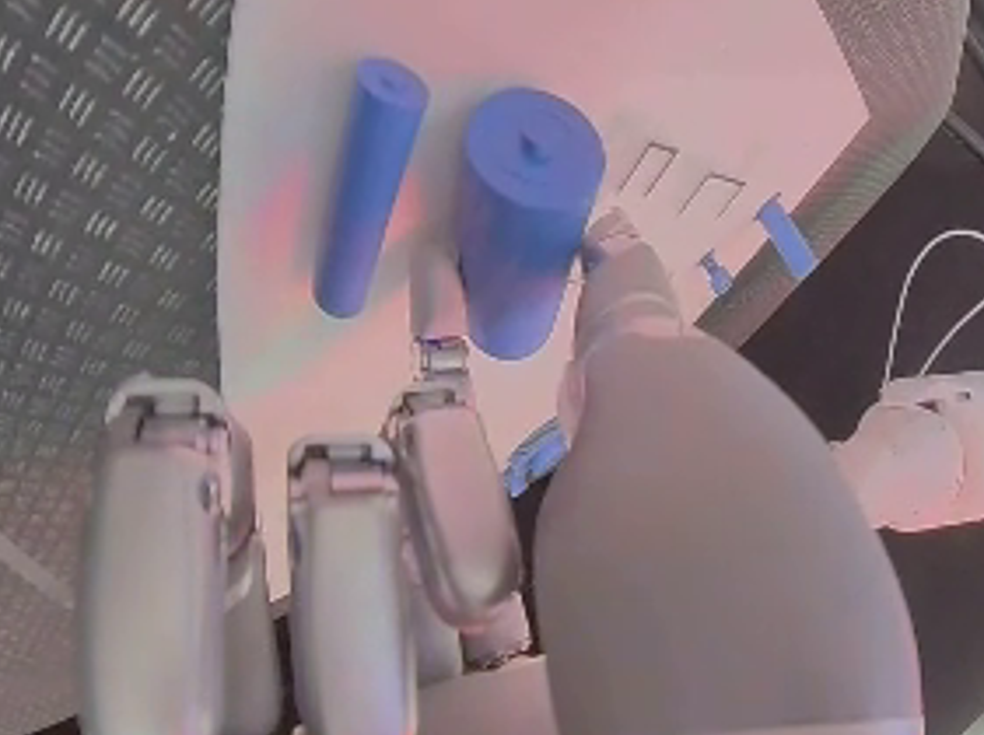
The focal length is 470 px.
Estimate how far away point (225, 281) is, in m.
0.097
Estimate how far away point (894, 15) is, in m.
0.184
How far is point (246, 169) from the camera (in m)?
0.081
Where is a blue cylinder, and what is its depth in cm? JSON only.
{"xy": [386, 110], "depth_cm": 7.6}
